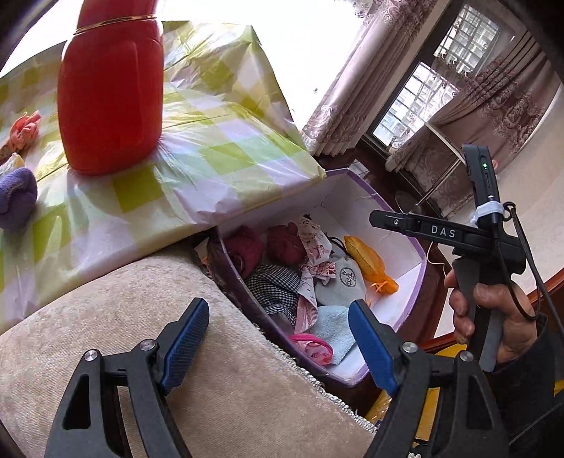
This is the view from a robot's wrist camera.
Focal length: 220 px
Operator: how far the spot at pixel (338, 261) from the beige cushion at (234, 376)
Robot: ~11.5 in.
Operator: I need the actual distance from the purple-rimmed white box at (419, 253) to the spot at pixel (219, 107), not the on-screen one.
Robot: ~17.8 in.
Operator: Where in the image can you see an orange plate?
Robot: I'd need a view that shows the orange plate, and this one doesn't.
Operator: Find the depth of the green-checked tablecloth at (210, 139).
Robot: ~10.5 in.
